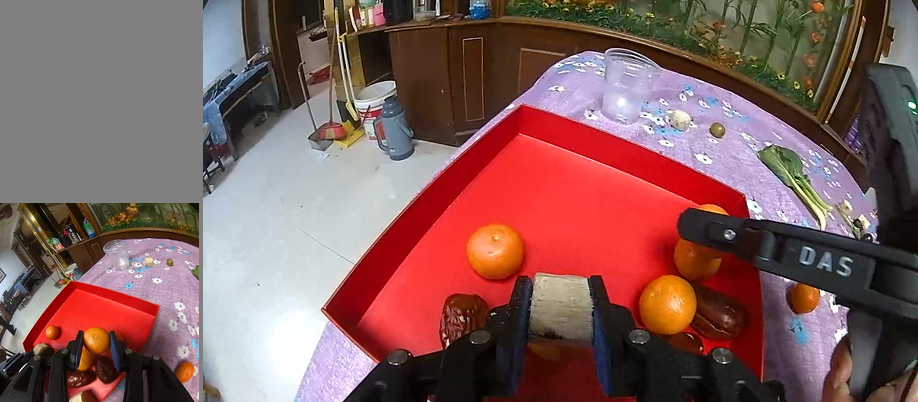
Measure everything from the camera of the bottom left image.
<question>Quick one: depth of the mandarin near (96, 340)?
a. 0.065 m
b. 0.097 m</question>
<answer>b</answer>
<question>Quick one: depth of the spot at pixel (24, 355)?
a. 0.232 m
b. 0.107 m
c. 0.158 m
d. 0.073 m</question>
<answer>b</answer>
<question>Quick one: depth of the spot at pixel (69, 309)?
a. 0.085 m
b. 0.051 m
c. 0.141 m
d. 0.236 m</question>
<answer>d</answer>
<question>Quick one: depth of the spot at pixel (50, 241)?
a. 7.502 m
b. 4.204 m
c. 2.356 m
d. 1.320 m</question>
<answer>d</answer>
